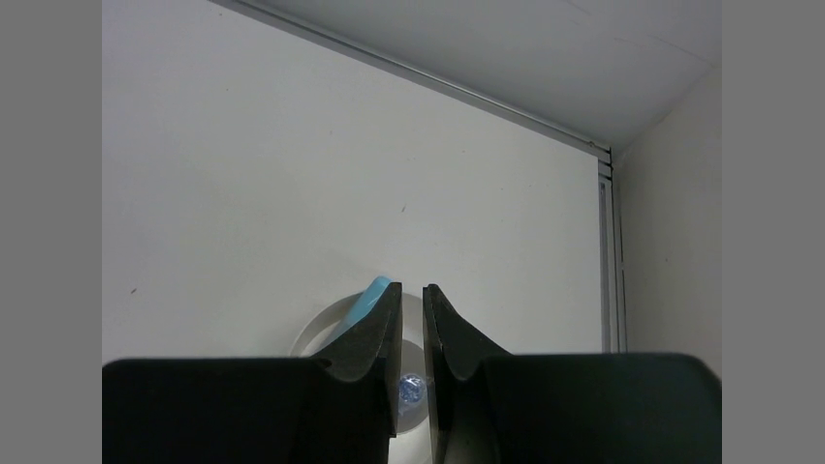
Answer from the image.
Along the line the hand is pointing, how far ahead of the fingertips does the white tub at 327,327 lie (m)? Only counting the approach direction, the white tub at 327,327 is forward of the fingertip plane by 0.06 m.
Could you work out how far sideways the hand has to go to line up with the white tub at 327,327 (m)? The lateral shift required before the jaws line up with the white tub at 327,327 is 0.07 m left.
